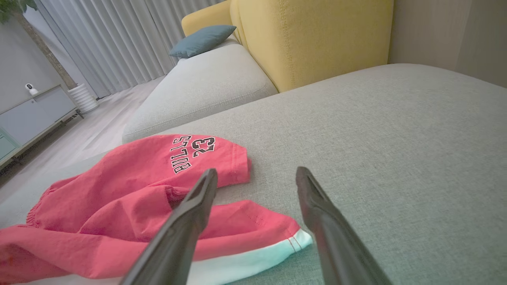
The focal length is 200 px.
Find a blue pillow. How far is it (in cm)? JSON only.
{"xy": [199, 42], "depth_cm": 147.5}
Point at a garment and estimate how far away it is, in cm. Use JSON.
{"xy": [99, 214], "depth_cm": 19.3}
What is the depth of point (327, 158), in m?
0.229
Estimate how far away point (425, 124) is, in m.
0.232
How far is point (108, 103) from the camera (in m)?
2.893
